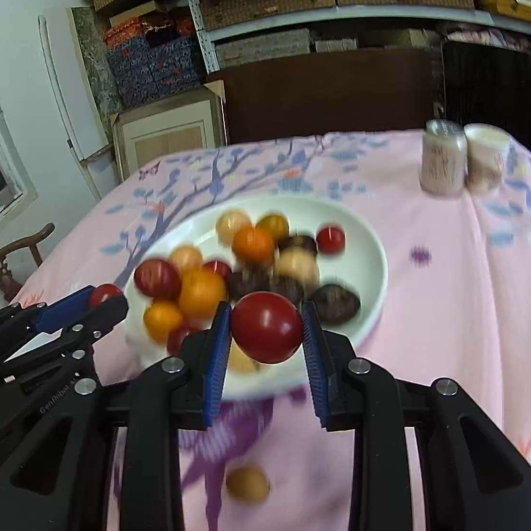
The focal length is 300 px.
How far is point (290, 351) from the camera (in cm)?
11.0
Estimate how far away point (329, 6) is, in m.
0.803
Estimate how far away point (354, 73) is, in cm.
92.3
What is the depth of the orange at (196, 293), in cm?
26.1
